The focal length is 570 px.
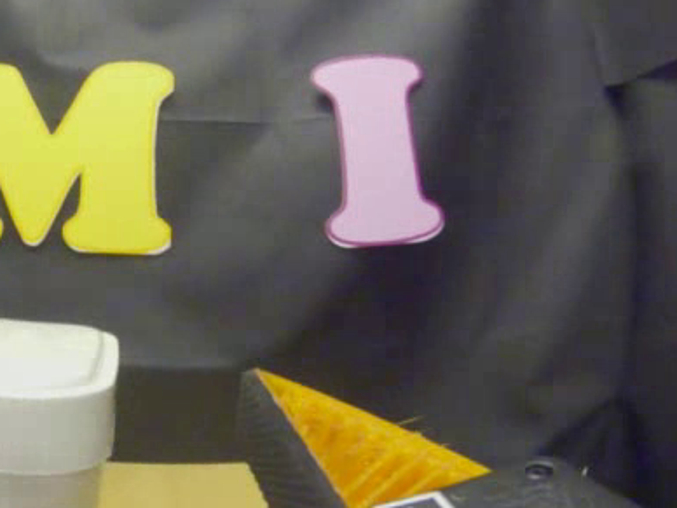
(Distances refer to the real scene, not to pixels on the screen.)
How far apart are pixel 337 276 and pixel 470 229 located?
0.208 metres

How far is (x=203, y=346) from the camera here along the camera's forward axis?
71.3 centimetres

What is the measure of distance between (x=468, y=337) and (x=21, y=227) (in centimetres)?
66.1

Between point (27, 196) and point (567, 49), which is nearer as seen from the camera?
point (27, 196)

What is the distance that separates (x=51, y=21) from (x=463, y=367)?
0.855 m

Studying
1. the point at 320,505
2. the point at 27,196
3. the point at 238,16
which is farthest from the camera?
the point at 238,16

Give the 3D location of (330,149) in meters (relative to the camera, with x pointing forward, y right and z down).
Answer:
(0.750, -0.009, -0.159)

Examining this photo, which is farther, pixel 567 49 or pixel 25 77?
pixel 567 49

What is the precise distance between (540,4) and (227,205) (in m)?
0.638

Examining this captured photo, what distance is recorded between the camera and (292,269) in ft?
2.411

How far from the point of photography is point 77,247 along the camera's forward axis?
67.9cm

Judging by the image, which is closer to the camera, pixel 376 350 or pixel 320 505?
pixel 320 505

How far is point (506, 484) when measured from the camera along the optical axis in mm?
101

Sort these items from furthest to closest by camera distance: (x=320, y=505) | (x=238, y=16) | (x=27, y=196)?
(x=238, y=16) > (x=27, y=196) > (x=320, y=505)

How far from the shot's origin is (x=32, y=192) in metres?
0.663

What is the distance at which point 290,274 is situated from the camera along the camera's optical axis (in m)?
0.735

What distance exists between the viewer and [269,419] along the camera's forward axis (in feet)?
0.471

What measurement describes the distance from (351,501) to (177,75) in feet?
2.427

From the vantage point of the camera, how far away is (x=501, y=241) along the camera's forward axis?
2.646 feet

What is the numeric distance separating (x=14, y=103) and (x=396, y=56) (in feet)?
1.861

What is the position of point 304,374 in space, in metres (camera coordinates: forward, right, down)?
(0.755, -0.036, 0.186)

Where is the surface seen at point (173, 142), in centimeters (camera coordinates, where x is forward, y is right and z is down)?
(71.4, -22.2, -17.1)

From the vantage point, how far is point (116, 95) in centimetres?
69.6
